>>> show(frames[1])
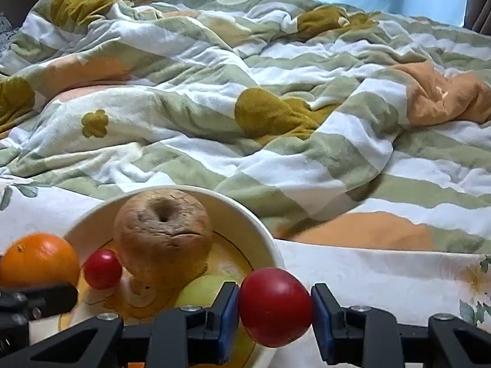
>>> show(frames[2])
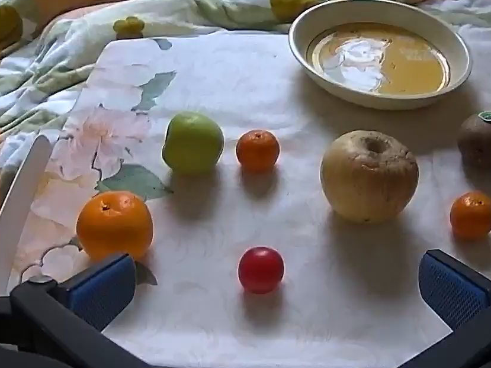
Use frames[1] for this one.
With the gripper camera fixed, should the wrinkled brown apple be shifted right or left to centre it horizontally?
right
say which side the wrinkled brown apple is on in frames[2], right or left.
right
